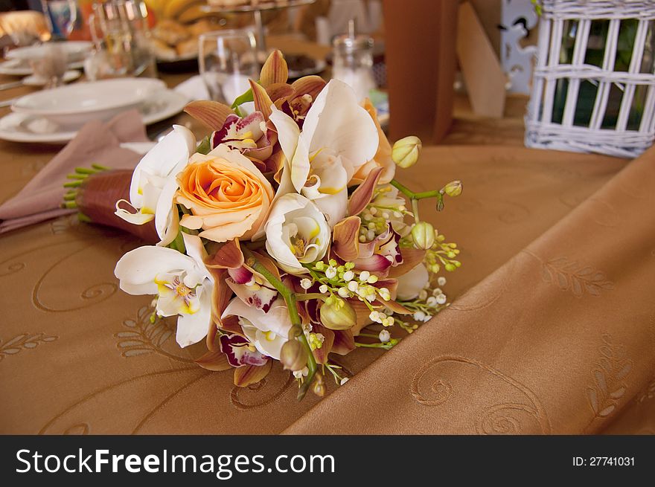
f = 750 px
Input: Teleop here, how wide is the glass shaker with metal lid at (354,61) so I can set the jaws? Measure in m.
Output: 0.060 meters.
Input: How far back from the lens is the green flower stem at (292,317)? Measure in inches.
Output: 22.6 inches.
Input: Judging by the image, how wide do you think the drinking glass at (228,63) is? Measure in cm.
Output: 8.6 centimeters.
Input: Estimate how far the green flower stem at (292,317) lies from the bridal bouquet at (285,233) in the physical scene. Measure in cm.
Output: 6.8 centimeters.
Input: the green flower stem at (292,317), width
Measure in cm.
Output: 0.6 centimeters.
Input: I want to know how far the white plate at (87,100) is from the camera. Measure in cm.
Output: 109.0 centimeters.
